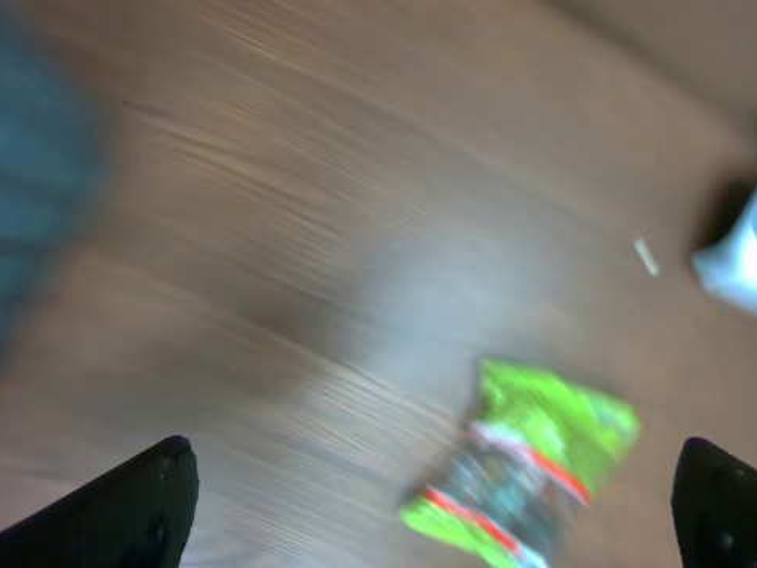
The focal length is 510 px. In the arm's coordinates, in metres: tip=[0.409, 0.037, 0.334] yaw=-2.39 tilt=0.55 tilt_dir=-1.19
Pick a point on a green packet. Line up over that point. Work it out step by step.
Green packet: pixel (549, 436)
Where the gripper would land: (335, 345)
Error right in the picture ≈ 0.176 m
Error up in the picture ≈ -0.073 m
Picture right, in the arm's axes = (cos(yaw), sin(yaw)) = (cos(-2.39), sin(-2.39)) = (-0.731, -0.683)
Picture up, in the arm's axes = (-sin(yaw), cos(yaw)) = (0.683, -0.731)
Move = error right × picture right + error up × picture up = 0.176 × (-0.731, -0.683) + (-0.073) × (0.683, -0.731) = (-0.179, -0.067) m
New position = tip + move = (0.409, 0.037) + (-0.179, -0.067) = (0.230, -0.030) m
Length of the move = √((-0.179)² + (-0.067)²) = 0.191 m
Lined up already (within 0.02 m)? 0.191 ≥ 0.02, so no
